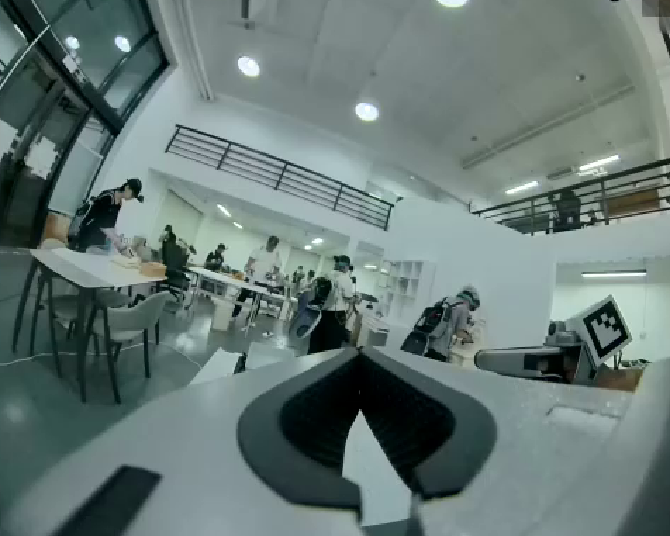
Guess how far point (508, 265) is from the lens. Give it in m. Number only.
2.09
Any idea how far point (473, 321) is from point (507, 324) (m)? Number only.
0.40
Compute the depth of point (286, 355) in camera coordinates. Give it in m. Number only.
0.82
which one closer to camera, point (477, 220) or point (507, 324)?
point (507, 324)
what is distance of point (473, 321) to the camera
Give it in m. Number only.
2.25
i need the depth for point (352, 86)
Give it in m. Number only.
4.32
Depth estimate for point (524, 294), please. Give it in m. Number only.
1.85
